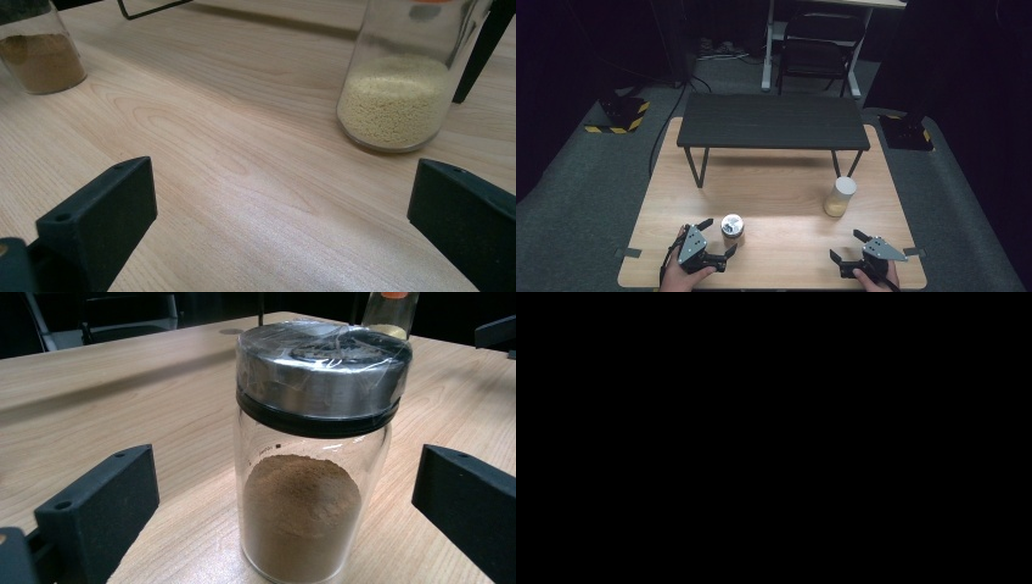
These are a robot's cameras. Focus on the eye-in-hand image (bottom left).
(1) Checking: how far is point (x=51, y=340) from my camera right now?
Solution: 1.35 meters
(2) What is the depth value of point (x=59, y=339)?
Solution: 1.36 meters
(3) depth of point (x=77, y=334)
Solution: 1.37 meters
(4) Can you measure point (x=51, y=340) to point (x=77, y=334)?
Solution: 0.13 meters
